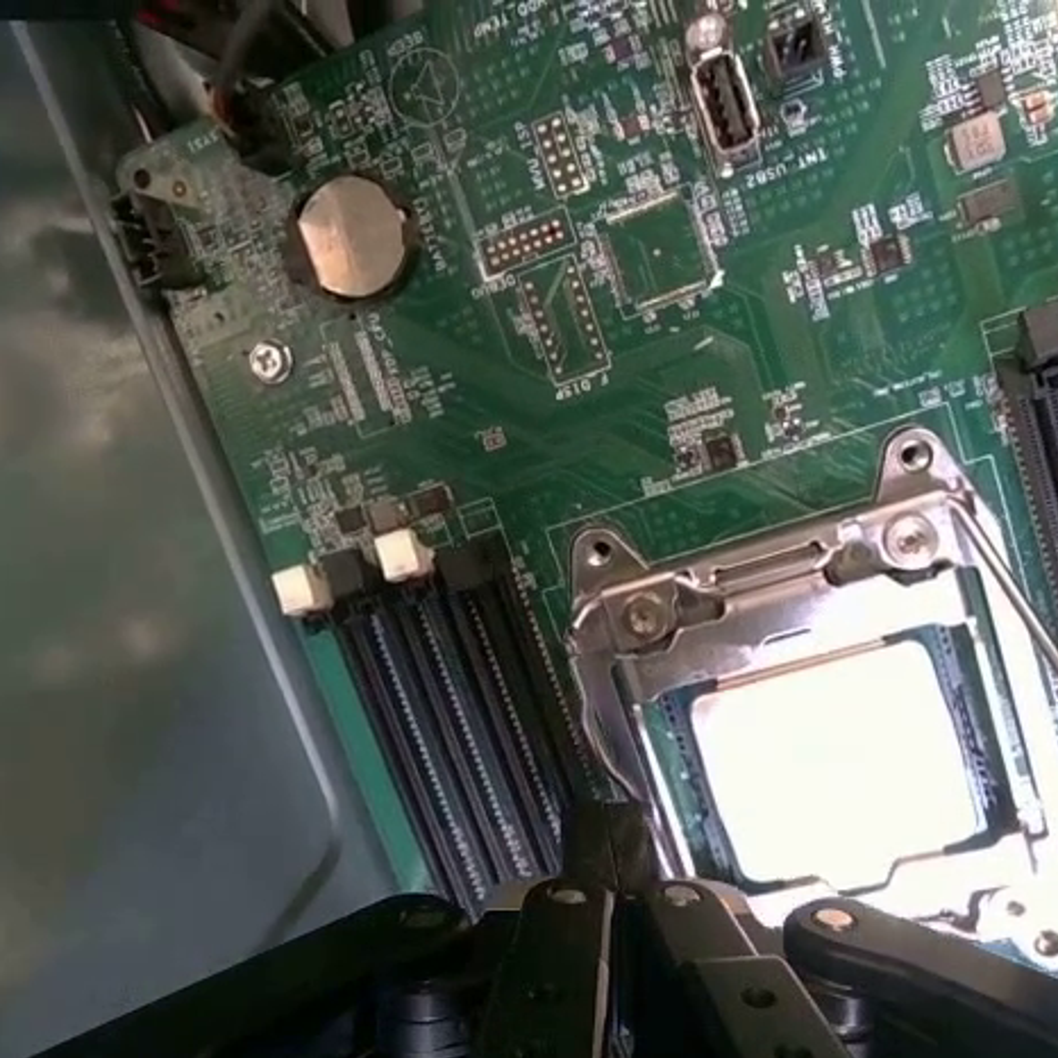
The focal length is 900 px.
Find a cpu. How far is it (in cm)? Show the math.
Position in the image: (843, 763)
Edges: (717, 811), (959, 739)
Apparent span = √((959 - 717)² + (811 - 739)²) = 252 px
Physical span ≈ 4.4 cm
Distance from the camera = focal length × physical span / apparent span = 900 × 4.4 / 252 = 15.7 cm
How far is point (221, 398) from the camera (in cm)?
17.2
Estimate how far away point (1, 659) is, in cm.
11.6
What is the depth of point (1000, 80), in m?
0.136
